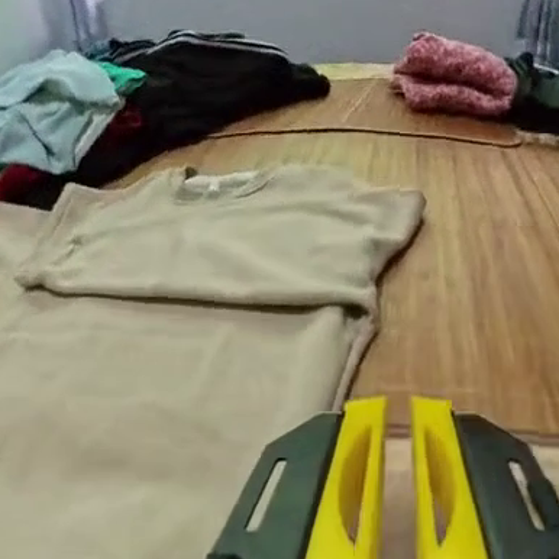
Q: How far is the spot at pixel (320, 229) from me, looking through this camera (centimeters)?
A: 61.8 centimeters or so.
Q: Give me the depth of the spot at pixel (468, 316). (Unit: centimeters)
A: I'd say 45.2 centimeters.
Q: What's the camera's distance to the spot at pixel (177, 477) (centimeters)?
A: The depth is 34.4 centimeters.
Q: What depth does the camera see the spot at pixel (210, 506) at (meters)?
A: The spot at pixel (210, 506) sits about 0.314 meters away.
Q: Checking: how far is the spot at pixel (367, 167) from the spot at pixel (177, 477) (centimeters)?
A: I'd say 70.4 centimeters.
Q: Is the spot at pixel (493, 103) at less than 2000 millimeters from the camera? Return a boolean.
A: true
